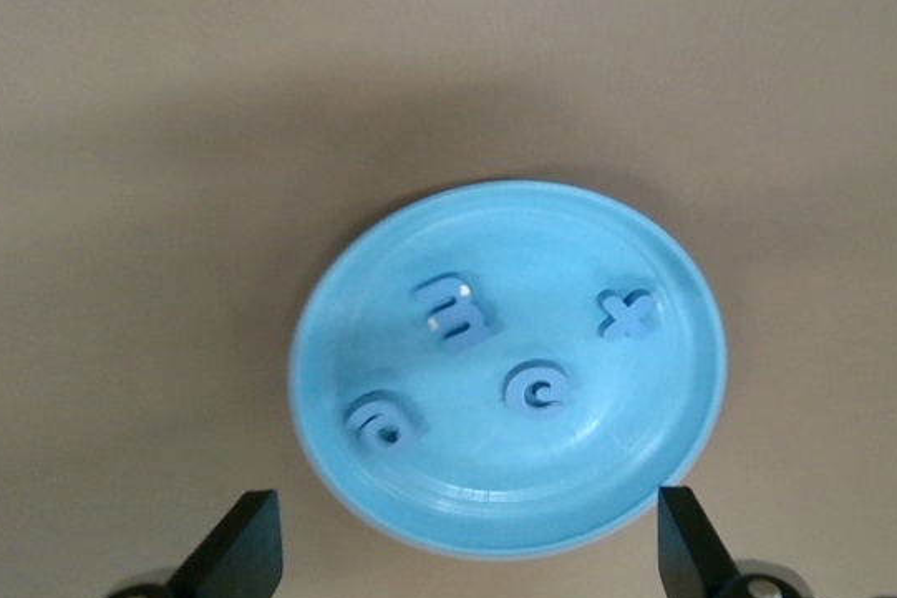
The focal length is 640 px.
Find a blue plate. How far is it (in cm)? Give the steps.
Location: (509, 361)
Endpoints: (290, 369), (725, 369)
Apparent size = 725 - 290 = 435 px
True size ≈ 19.7 cm
Depth = focal length × true size / apparent size = 640 × 19.7 / 435 = 29.0 cm
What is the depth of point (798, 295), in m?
0.317
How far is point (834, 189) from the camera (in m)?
0.298
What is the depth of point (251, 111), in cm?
26.4
